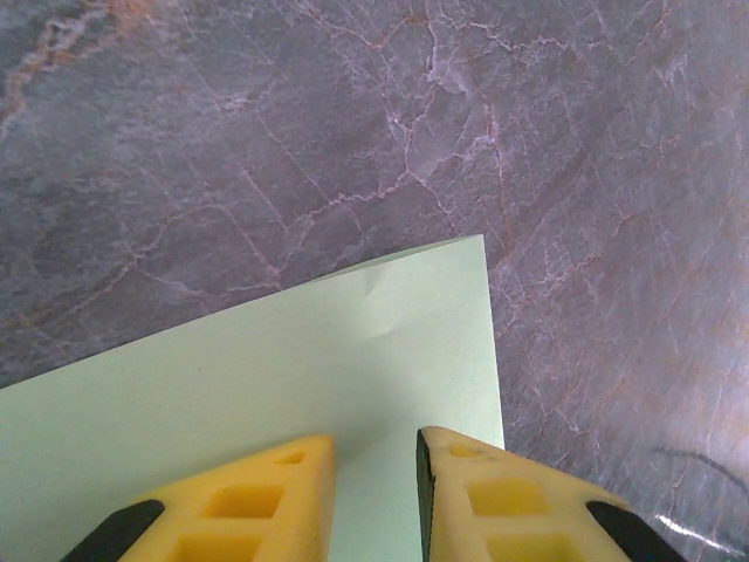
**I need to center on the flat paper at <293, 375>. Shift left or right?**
left

